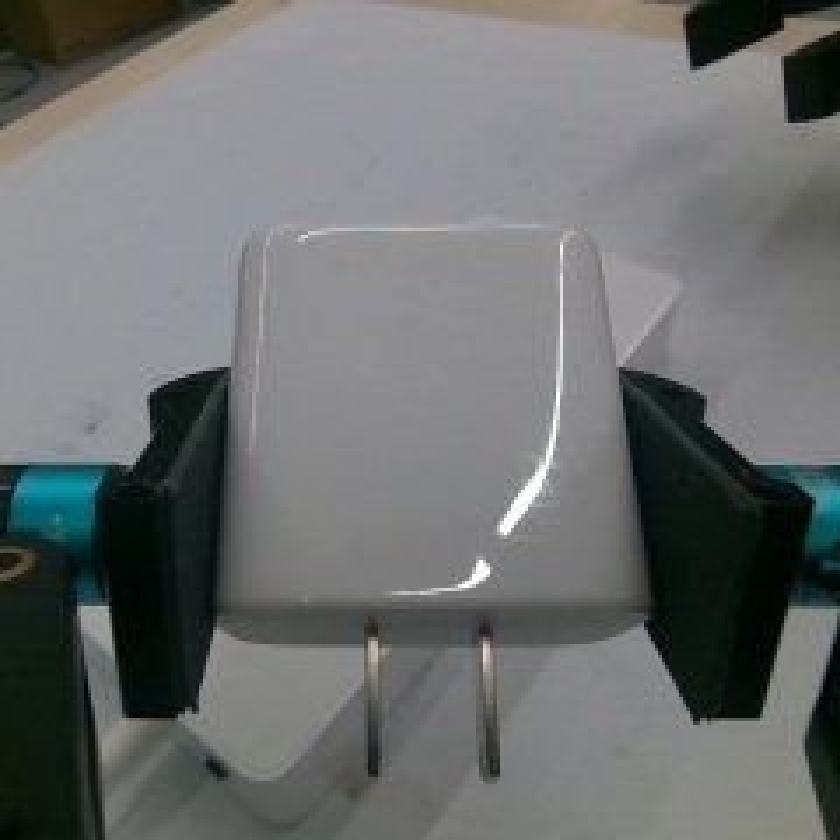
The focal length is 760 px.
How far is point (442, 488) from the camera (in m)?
0.090
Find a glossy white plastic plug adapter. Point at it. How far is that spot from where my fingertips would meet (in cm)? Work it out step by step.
Where the fingertips would meet: at (415, 470), depth ≈ 11.4 cm
Glossy white plastic plug adapter: at (428, 523), depth ≈ 8.9 cm
Forward = object depth − fingertip depth = 8.9 − 11.4 = -2.5 cm
Right of the fingertips ≈ 0.0 cm
Down from the fingertips ≈ 0.5 cm
Straight-line distance = √(forward² + right² + down²) = √((-2.5)² + 0.0² + 0.5²) = 2.5 cm
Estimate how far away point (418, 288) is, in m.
0.101
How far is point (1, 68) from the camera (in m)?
2.409
